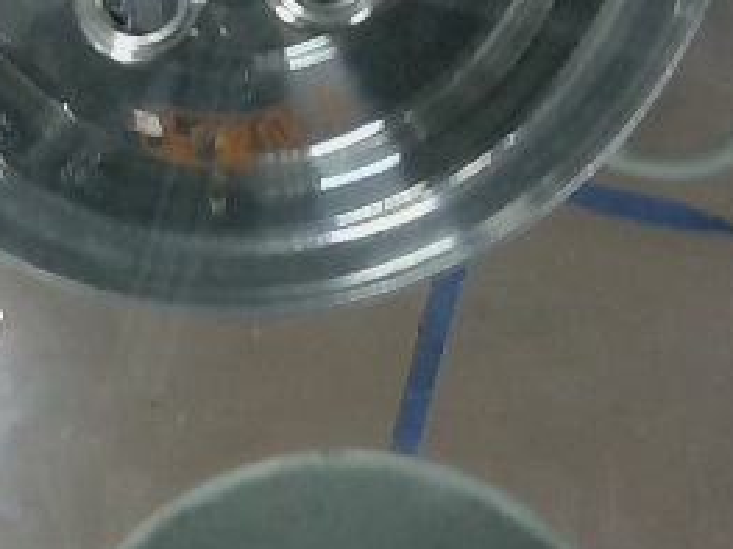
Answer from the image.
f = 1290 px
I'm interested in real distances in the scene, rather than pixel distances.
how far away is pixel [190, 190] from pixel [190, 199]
0.1 inches
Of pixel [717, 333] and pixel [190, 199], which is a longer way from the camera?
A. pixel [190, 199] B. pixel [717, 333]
B.
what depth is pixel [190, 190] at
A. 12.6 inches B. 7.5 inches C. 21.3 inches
A.
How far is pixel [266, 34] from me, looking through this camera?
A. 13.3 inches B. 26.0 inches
A.
